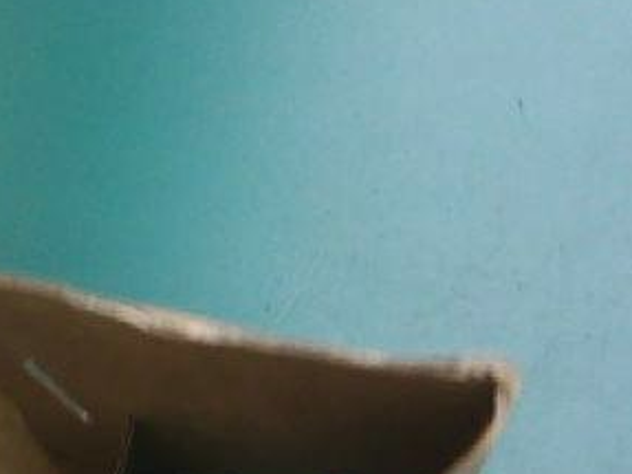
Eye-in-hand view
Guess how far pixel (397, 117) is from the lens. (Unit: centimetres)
40.0 cm
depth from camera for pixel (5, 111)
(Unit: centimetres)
41.1 cm
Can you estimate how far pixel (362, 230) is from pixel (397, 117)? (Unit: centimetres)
4.6 cm
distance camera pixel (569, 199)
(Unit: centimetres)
38.3 cm
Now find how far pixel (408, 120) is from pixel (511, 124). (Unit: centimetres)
3.7 cm
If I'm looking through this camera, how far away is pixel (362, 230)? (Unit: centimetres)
38.3 cm
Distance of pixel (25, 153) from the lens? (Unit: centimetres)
40.3 cm
